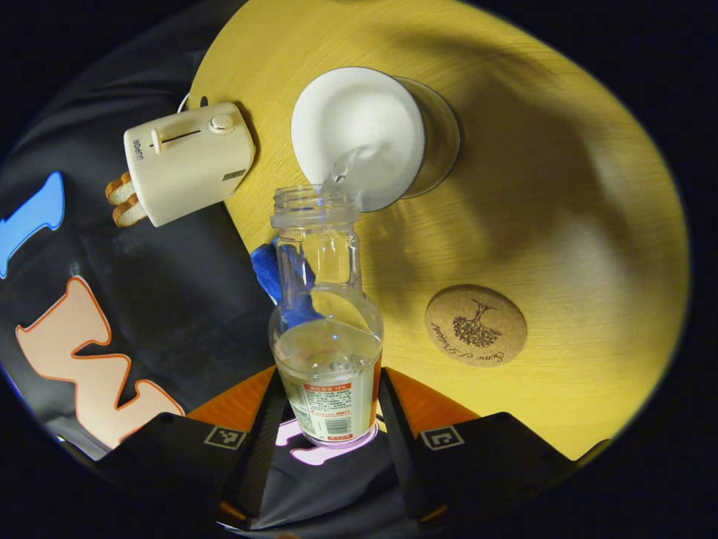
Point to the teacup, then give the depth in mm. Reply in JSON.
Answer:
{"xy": [371, 138], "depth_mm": 120}

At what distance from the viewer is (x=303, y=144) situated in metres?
0.13

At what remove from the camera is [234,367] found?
15.57 inches

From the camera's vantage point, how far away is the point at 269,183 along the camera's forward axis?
27.7cm

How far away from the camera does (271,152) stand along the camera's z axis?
0.24 metres

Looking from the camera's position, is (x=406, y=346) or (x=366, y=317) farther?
(x=406, y=346)

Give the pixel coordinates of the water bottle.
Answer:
(326, 329)

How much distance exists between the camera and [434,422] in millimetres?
75

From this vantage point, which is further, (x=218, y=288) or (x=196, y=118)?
(x=218, y=288)

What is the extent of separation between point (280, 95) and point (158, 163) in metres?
0.16

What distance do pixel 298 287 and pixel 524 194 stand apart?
0.435 feet

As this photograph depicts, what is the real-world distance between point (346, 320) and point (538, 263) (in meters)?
0.12

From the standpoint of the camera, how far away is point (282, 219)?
8.7 centimetres

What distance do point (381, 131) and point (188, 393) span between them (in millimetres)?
531

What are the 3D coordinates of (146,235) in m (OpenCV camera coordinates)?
(-0.393, -0.076, 0.311)

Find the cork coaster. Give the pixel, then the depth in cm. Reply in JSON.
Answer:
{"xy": [475, 325], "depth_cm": 16.3}

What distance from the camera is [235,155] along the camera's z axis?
0.742ft

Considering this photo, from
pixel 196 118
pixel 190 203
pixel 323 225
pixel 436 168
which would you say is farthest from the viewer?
pixel 190 203

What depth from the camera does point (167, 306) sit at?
12.96 inches

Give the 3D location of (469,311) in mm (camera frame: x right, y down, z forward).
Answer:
(82, 34, 162)
